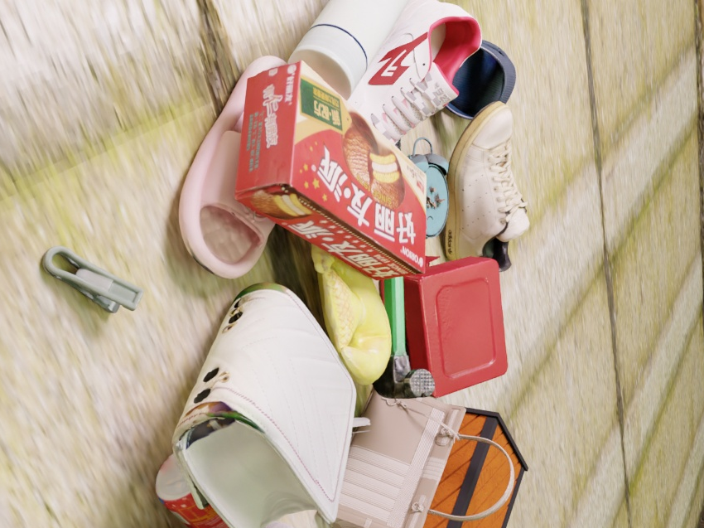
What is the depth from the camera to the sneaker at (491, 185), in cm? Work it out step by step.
Edges: (498, 101), (485, 256)
Actual size across the line of sight ≈ 20.2 cm
Size in pixels = √((498 − 485)² + (256 − 101)²) = 156 px
Focal length ≈ 760 px
Depth = focal length × actual size / size in pixels = 760 × 20.2 / 156 = 98.4 cm
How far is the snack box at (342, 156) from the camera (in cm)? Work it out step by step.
Edges: (243, 107), (425, 270)
Actual size across the line of sight ≈ 22.4 cm
Size in pixels = √((425 − 243)² + (270 − 107)²) = 244 px
Depth = focal length × actual size / size in pixels = 760 × 22.4 / 244 = 69.8 cm
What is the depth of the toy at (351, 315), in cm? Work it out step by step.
Edges: (332, 255), (365, 386)
Actual size across the line of sight ≈ 14.0 cm
Size in pixels = √((365 − 332)² + (386 − 255)²) = 135 px
Depth = focal length × actual size / size in pixels = 760 × 14.0 / 135 = 78.8 cm
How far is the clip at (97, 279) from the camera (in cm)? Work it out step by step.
Edges: (43, 255), (136, 306)
Actual size across the line of sight ≈ 8.0 cm
Size in pixels = √((136 − 43)² + (306 − 255)²) = 106 px
Depth = focal length × actual size / size in pixels = 760 × 8.0 / 106 = 57.4 cm
